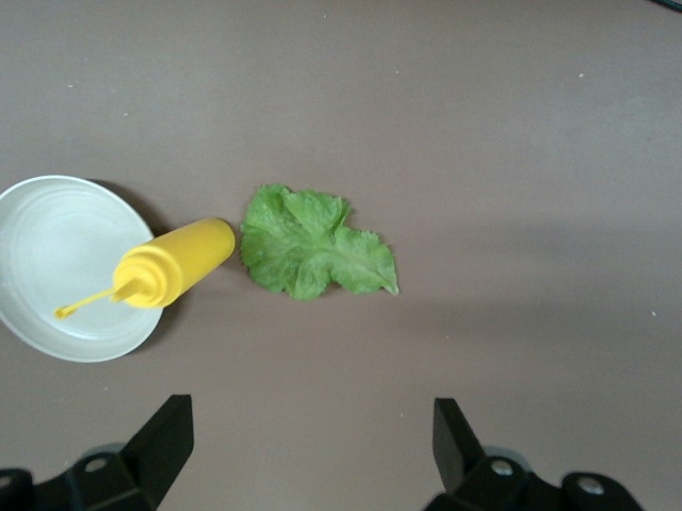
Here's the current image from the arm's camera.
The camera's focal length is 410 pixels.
Estimate the distance between the camera and the yellow bottle. Round it.
Looks like 29 centimetres.
Estimate the distance between the camera and the lettuce leaf. Round it.
Looks like 41 centimetres.
Looking at this picture, how long is the lettuce leaf? Round it.
Roughly 15 centimetres at its longest.
need width of the lettuce leaf
Round it.
Just about 10 centimetres.
how far between the lettuce leaf at (314, 245) and the yellow bottle at (175, 263)
Round it.
15 centimetres or so.
